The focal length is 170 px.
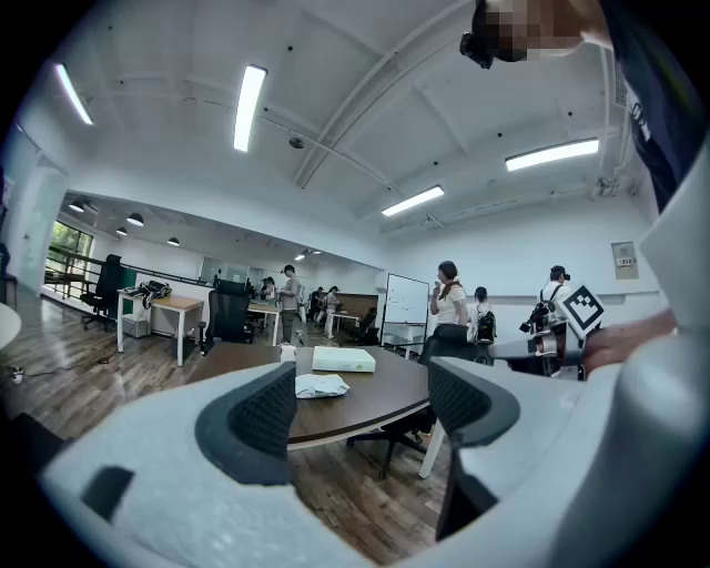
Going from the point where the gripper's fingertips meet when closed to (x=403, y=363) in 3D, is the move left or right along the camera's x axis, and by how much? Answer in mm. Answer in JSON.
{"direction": "right", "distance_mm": 288}

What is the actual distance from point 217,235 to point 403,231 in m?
5.71

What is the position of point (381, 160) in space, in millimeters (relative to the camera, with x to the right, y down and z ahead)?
(392, -2127, 2540)

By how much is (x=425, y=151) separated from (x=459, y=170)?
24.57 inches

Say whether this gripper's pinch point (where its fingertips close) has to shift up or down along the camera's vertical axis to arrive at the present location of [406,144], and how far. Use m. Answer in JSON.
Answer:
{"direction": "up", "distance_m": 2.195}

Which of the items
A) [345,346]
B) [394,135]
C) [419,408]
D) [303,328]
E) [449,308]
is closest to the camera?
[419,408]

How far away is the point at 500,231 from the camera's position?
2605 millimetres

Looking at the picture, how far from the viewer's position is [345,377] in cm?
73.1

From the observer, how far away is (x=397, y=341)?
3.62 meters

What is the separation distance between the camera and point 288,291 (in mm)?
3255

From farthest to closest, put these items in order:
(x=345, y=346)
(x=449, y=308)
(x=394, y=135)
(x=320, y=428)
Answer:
(x=345, y=346) > (x=394, y=135) > (x=449, y=308) > (x=320, y=428)

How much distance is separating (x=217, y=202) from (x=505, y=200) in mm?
5245

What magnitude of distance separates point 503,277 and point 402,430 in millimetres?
3099

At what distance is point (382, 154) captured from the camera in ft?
7.94

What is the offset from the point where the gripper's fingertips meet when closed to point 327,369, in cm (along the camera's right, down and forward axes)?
(-16.4, 39.5, 67.4)

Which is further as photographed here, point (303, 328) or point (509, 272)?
point (303, 328)

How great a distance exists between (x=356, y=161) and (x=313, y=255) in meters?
4.53

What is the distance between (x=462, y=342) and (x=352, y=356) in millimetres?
907

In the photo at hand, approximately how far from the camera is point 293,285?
3.32m

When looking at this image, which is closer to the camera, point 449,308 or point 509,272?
point 449,308

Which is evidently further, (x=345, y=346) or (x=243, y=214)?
(x=345, y=346)

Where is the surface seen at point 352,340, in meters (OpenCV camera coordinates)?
(-0.180, 1.649, 4.567)

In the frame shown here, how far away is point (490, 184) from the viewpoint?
7.298 ft

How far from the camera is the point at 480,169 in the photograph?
1971mm

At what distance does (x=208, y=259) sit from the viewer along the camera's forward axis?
4.20 metres

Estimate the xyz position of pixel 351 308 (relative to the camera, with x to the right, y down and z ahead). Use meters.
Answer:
(-0.260, 0.951, 5.764)

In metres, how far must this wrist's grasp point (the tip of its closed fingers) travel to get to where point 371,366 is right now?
0.82
